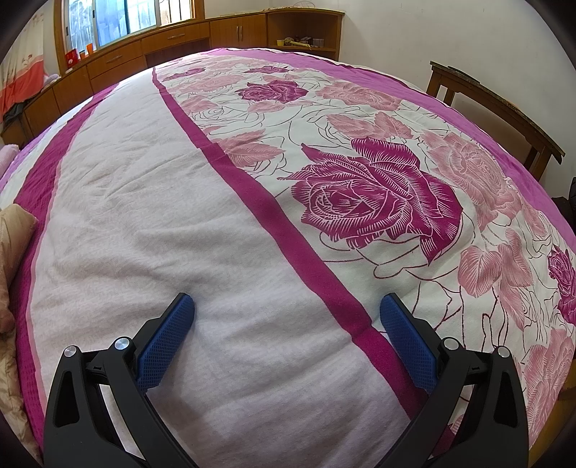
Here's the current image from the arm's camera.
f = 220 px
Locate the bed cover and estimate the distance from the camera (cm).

(x=180, y=216), 12.5 cm

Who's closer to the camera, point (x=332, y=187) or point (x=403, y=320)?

point (x=403, y=320)

